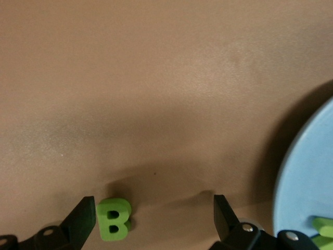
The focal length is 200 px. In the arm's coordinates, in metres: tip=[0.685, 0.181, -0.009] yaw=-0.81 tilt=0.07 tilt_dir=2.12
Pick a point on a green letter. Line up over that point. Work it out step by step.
Green letter: at (323, 227)
Where the gripper would land: (154, 199)
Error right in the picture ~ 0.125 m
Error up in the picture ~ -0.014 m
Picture right, in the arm's axes = (cos(yaw), sin(yaw)) = (cos(-0.81), sin(-0.81)) = (0.689, -0.724)
Picture up, in the arm's axes = (-sin(yaw), cos(yaw)) = (0.724, 0.689)
Move = error right * picture right + error up * picture up = 0.125 * (0.689, -0.724) + (-0.014) * (0.724, 0.689) = (0.076, -0.100) m
New position = tip + move = (0.685, 0.181) + (0.076, -0.100) = (0.761, 0.081) m
Length of the move = sqrt(0.076**2 + (-0.100)**2) = 0.126 m
Already lined up (within 0.02 m)? 0.126 >= 0.02, so no
